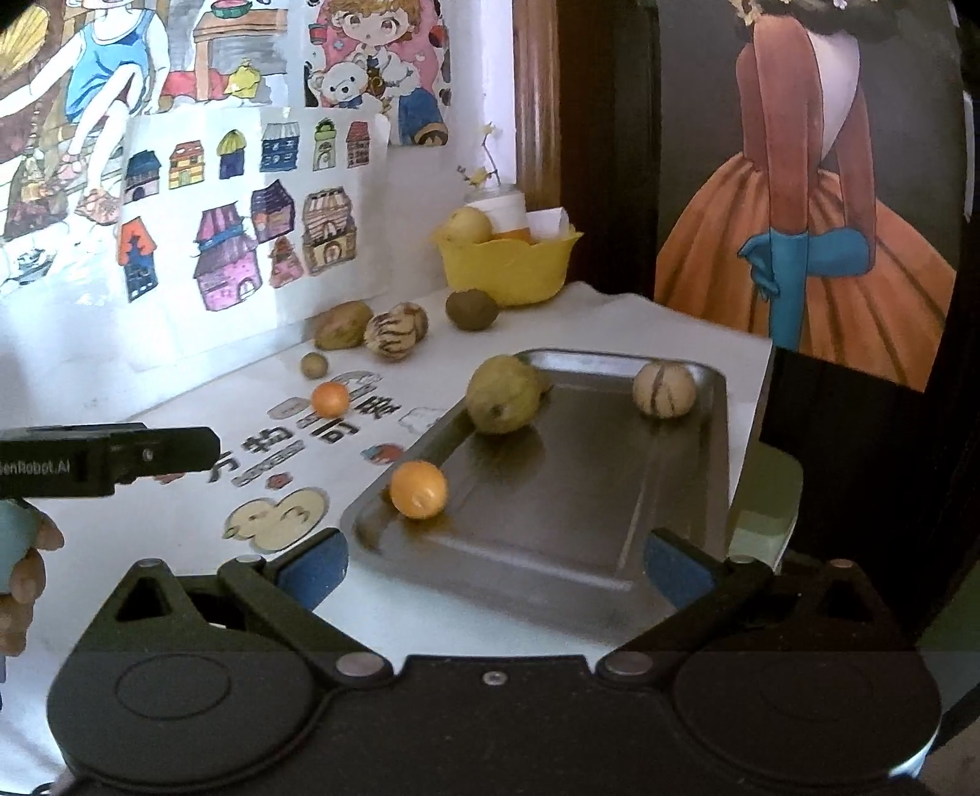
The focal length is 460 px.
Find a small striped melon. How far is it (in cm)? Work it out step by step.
Position in the image: (664, 390)
Edge pixels: (664, 361), (664, 419)
Span in pixels = 419 - 361 = 58 px
Real span ≈ 4.3 cm
Distance from the camera = focal length · real span / span in pixels = 460 · 4.3 / 58 = 34.1 cm
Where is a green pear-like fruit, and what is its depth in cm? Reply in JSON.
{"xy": [503, 395], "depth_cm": 30.7}
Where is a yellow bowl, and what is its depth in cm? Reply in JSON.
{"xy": [508, 262], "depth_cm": 53.4}
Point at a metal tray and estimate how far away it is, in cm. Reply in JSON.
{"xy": [582, 521], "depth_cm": 25.4}
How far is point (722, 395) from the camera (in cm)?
33.4
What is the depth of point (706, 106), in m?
0.592
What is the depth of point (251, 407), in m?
0.382
